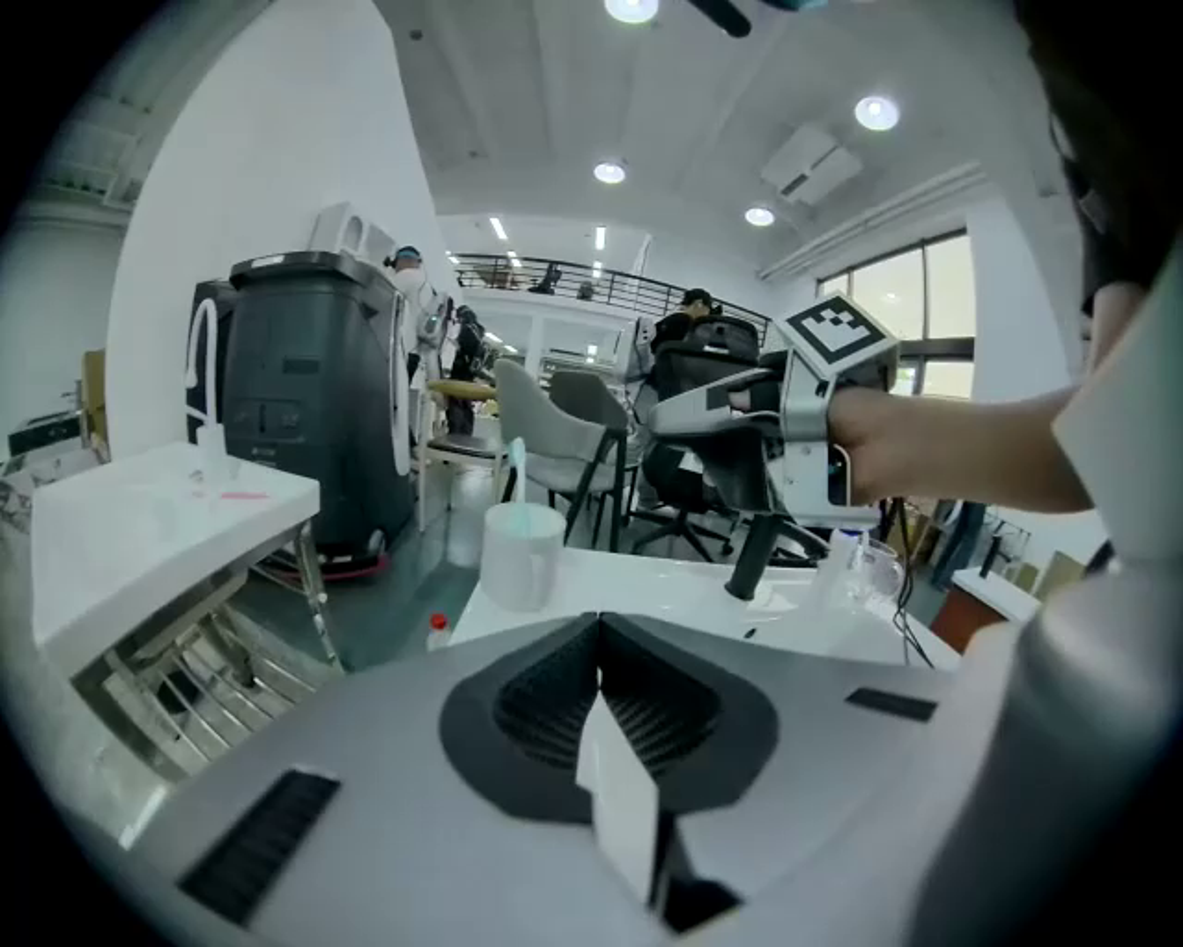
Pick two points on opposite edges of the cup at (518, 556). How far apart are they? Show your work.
True size ≈ 7.1 cm
Endpoints: (483, 553), (557, 560)
Size in the image = sqrt((557 - 483)^2 + (560 - 553)^2) = 74 px
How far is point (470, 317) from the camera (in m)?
2.877
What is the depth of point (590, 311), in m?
5.490
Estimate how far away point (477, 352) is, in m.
2.912
